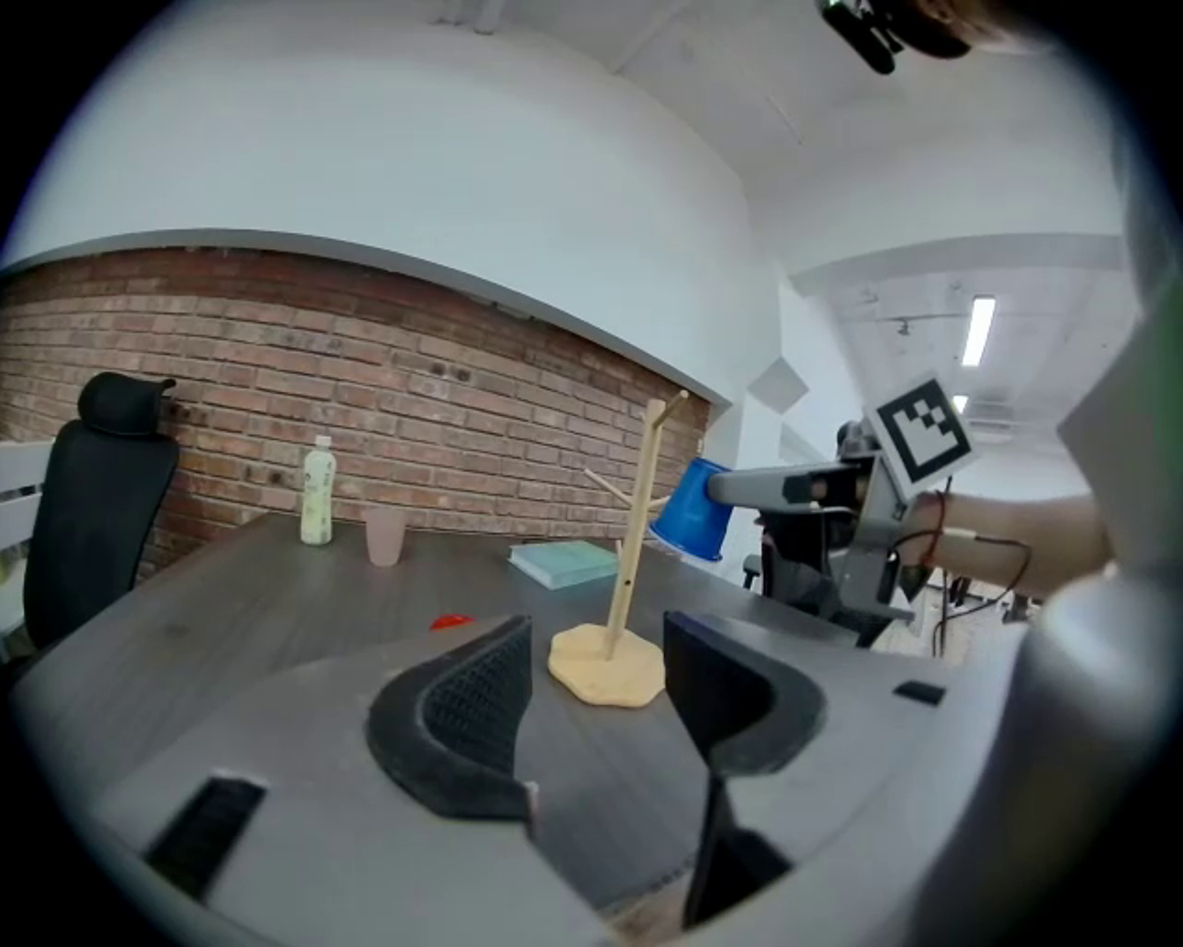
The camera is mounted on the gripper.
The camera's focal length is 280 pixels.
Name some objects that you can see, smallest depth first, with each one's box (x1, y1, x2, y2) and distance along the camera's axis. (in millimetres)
- pink cup: [362, 507, 407, 568], 450 mm
- teal book: [510, 540, 619, 590], 581 mm

